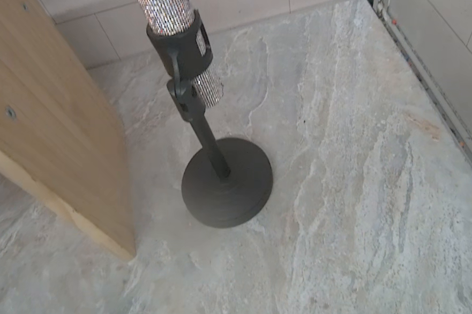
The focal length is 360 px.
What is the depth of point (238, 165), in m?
0.44
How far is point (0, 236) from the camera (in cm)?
45.4
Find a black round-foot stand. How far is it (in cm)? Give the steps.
Position in the image: (222, 203)
Edge pixels: (185, 204), (269, 162)
Span in the image = sqrt((269 - 185)^2 + (204 - 162)^2) = 94 px
Actual span ≈ 11.0 cm
Depth = focal length * actual span / span in the image = 360 * 11.0 / 94 = 42.1 cm
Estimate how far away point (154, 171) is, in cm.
47.6
